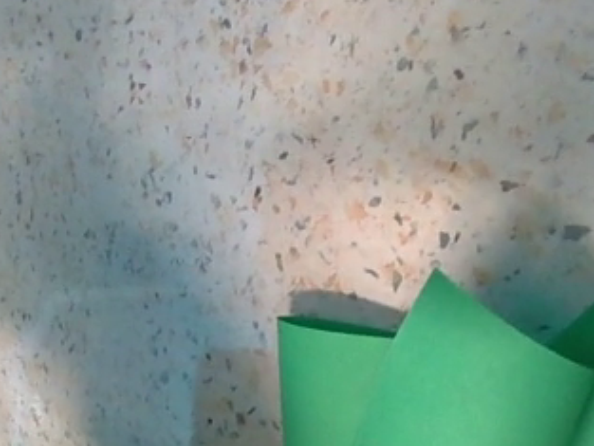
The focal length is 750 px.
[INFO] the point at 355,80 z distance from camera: 0.127 meters.
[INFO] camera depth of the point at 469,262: 0.115 meters.
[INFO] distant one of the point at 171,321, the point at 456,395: The point at 171,321.
